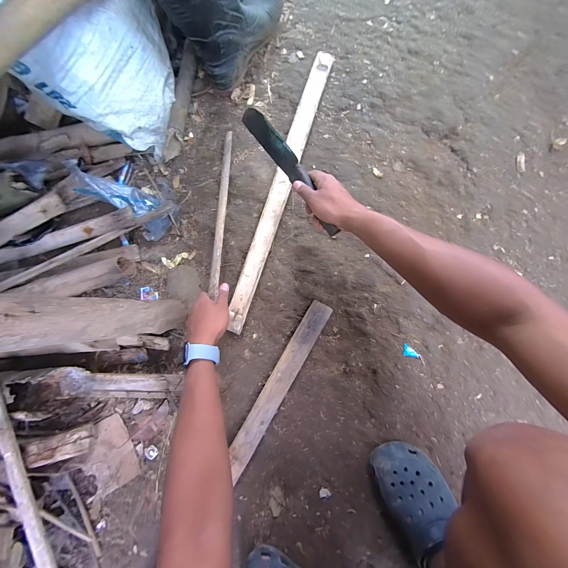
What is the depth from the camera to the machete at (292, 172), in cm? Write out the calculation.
Edges: (246, 109), (339, 231)
True size parallel to the image plane ≈ 30.1 cm
Size in pixels = √((339 − 246)² + (231 − 109)²) = 153 px
Focal length ≈ 240 px
Depth = focal length × true size / size in pixels = 240 × 30.1 / 153 = 47.2 cm
